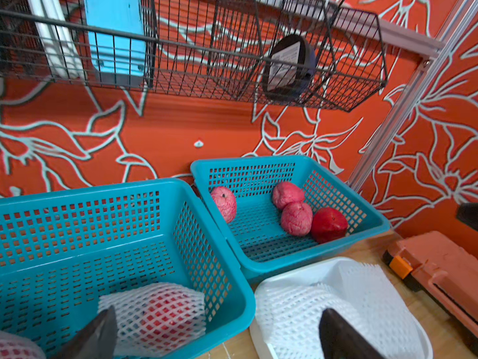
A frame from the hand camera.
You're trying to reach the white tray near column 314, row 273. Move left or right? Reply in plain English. To center on the white tray near column 314, row 273, the arm must translate right.
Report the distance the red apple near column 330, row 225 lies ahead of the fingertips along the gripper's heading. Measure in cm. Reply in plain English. The forward distance from the fingertips along the gripper's pointing direction to the red apple near column 330, row 225 is 33.4 centimetres.
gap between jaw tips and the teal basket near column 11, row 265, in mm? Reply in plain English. Measured at the fingertips, my distance to the teal basket near column 11, row 265 is 383 millimetres.
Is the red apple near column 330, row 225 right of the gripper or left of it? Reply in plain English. The lateral correction needed for the red apple near column 330, row 225 is to the right.
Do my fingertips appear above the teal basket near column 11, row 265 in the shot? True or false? False.
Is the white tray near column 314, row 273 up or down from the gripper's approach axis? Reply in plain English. In the gripper's own frame, pointing straight at the white tray near column 314, row 273 requires the gripper to move down.
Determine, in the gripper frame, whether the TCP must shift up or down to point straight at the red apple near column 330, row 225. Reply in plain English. For pointing at the red apple near column 330, row 225, the required vertical shift in the end effector's frame is down.
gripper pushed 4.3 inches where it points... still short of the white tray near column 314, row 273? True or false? true
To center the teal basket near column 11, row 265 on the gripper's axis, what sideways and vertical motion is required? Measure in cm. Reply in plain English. To center the teal basket near column 11, row 265 on the tool axis, the gripper moves 30.3 centimetres to the left and 14.6 centimetres down.
